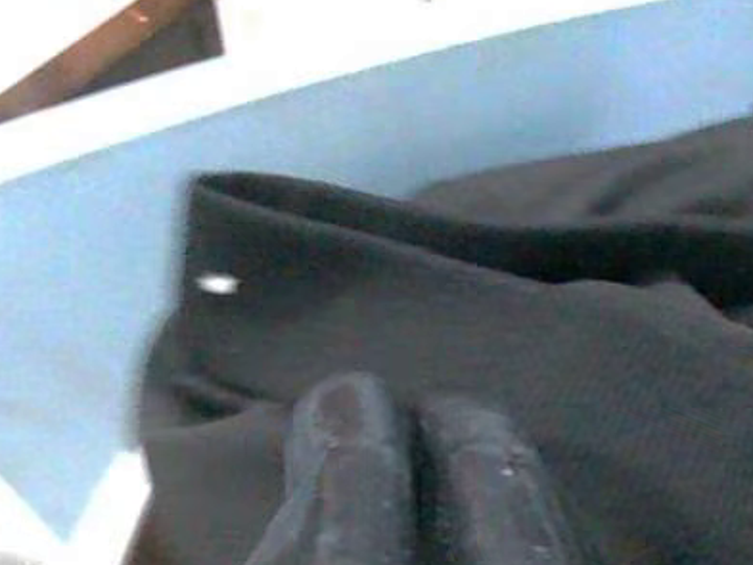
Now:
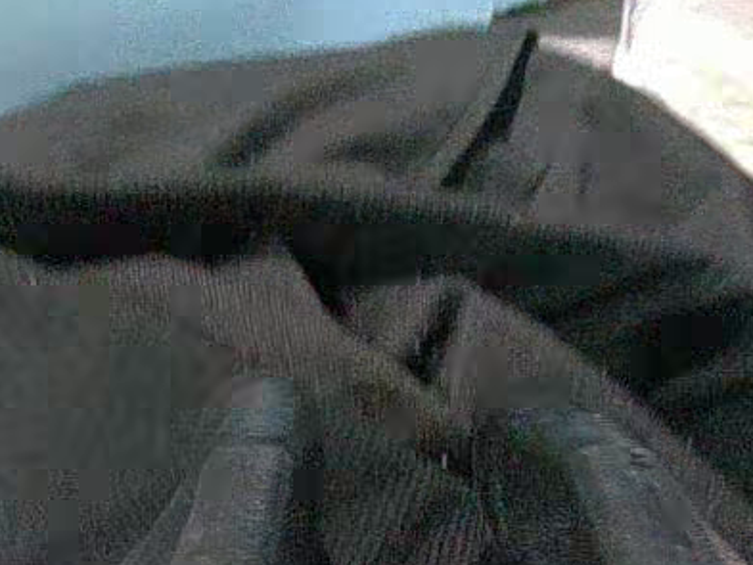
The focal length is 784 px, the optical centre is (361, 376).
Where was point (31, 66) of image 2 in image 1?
[415, 162]
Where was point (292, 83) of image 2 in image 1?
[629, 161]
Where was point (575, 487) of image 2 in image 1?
on the gripper
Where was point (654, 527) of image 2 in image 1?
on the gripper
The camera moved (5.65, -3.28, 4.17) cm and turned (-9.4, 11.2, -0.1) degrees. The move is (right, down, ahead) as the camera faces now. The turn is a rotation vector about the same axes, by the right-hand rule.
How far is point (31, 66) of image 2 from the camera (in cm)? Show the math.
Match in image 1: (415, 162)
Lens distortion: small
Corrected for the turn = (415, 162) rotated by (9.4, -11.2, 0.1) degrees = (260, 14)
Parallax in x = 260 - 31 = 229 px
Pixels from centre = 260 - 361 = -101 px
Depth = (focal length · move right - pixels from centre · move ahead) / parallax = (784 · 5.65 - (-101) · 4.17) / 229 = (4429.6 - (-421.17)) / 229 = 4850.77 / 229 = 21.2 cm
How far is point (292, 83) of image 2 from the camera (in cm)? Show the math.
Match in image 1: (629, 161)
Lens distortion: small
Corrected for the turn = (629, 161) rotated by (9.4, -11.2, 0.1) degrees = (477, 29)
Parallax in x = 477 - 292 = 185 px
Pixels from centre = 477 - 361 = 116 px
Depth = (focal length · move right - pixels from centre · move ahead) / parallax = (784 · 5.65 - 116 · 4.17) / 185 = (4429.6 - 483.72) / 185 = 3945.88 / 185 = 21.3 cm
